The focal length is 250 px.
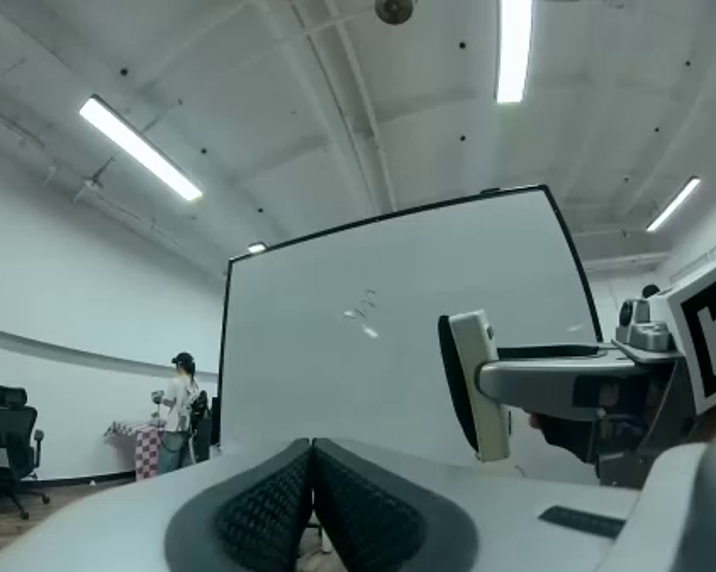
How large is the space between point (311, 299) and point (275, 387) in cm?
31.9

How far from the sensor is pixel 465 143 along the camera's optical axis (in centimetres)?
275.6

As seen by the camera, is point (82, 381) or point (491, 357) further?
point (82, 381)

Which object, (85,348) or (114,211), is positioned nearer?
(85,348)

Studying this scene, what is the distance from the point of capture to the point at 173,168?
1573mm

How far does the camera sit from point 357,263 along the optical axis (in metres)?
0.839

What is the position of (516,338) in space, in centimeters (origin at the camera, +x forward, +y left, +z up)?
(64.2, -42.4, -12.8)

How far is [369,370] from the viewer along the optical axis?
706 millimetres

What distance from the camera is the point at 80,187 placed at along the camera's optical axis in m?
1.689

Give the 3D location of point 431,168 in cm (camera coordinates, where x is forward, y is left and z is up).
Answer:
(307.1, -92.1, 142.2)

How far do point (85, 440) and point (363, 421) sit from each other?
10.242 ft

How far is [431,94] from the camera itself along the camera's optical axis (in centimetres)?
218.8

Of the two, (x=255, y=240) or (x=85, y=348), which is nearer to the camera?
(x=85, y=348)

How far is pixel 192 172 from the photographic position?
2.330m

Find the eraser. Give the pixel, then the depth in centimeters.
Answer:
(469, 387), 17.0 centimeters

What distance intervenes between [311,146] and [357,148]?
17.99 inches

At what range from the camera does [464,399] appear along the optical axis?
173 mm

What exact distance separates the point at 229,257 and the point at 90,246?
83.30 inches
